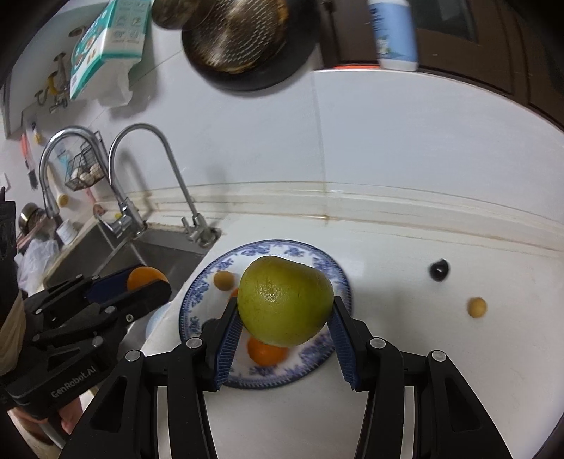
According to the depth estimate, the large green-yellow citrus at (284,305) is nine centimetres from the camera.
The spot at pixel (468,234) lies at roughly twenty-eight centimetres from the camera.
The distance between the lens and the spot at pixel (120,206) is forty-four centimetres.
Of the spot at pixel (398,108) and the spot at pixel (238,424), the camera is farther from the spot at pixel (398,108).
